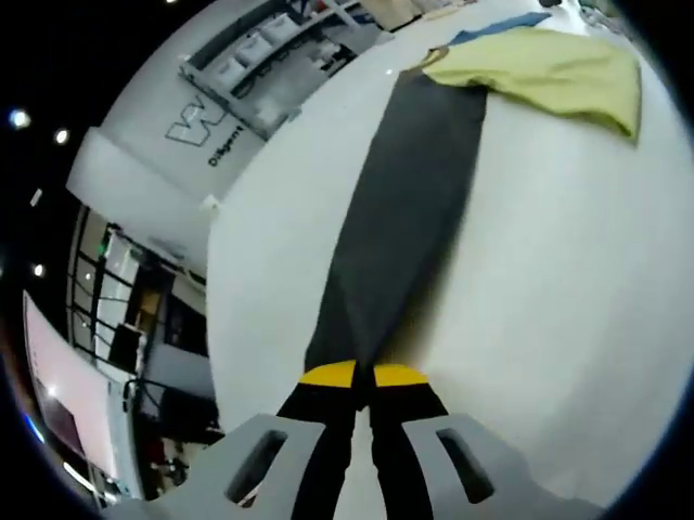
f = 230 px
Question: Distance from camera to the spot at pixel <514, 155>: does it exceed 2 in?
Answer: yes

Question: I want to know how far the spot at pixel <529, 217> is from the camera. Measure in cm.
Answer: 10.4 cm

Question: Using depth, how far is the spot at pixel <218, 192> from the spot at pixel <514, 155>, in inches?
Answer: 105.6 in

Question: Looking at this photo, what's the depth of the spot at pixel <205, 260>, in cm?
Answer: 213.7 cm

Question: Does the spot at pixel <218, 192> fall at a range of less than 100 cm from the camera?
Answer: no

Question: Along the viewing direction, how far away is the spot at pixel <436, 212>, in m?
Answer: 0.147 m

